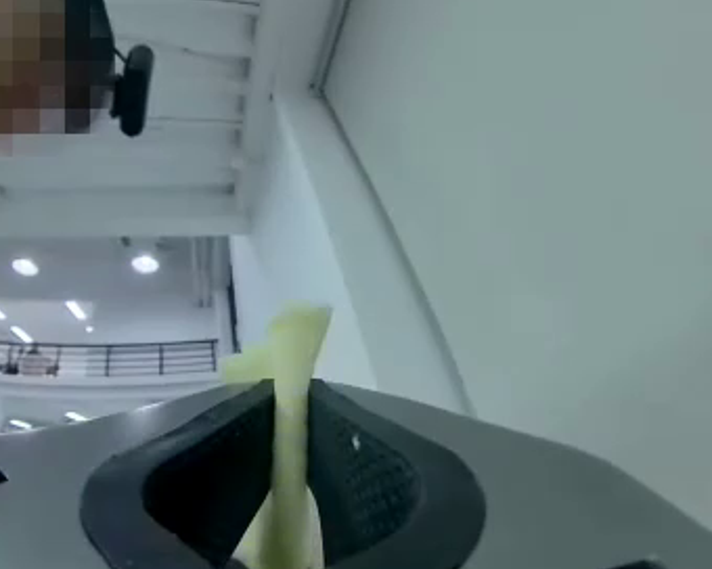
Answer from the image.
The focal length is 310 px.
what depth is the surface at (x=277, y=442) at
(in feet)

Roughly 0.3 feet.

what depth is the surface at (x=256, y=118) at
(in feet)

Roughly 5.1 feet.

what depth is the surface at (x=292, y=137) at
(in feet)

Roughly 3.7 feet.

